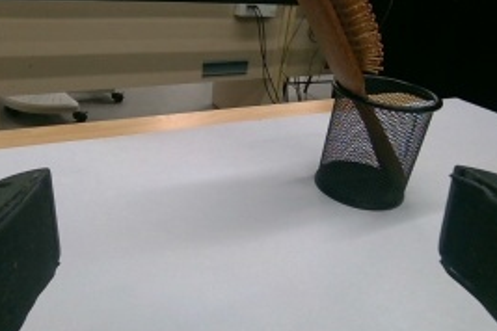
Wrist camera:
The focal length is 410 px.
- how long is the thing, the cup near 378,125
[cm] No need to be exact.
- 12 centimeters
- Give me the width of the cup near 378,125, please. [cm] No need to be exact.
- 8 centimeters
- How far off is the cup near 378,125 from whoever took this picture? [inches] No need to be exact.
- 13 inches
